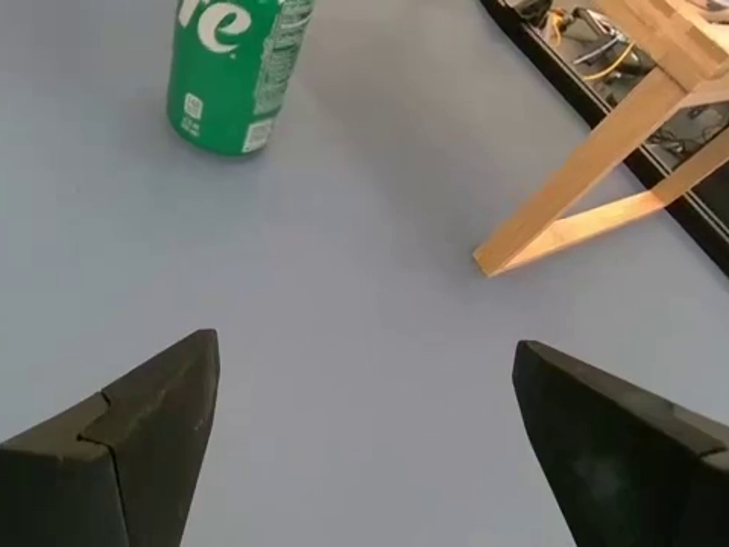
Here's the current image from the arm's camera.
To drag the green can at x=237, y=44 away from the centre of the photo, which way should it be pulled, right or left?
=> Left
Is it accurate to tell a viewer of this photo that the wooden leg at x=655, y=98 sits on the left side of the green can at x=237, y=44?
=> No
